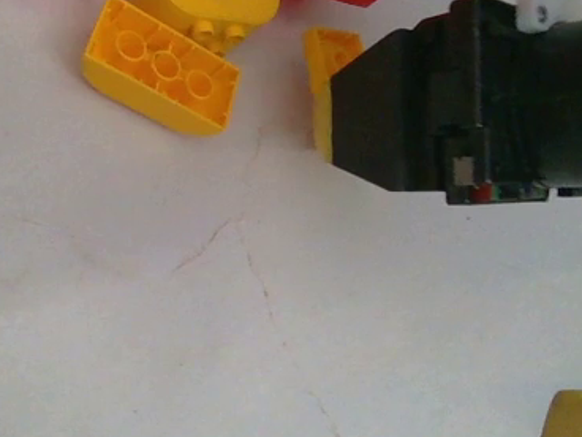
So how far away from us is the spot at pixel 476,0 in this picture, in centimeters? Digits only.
19.9
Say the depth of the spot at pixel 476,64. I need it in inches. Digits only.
7.9
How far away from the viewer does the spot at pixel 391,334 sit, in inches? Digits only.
12.4
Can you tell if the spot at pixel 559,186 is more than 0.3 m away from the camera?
Nope
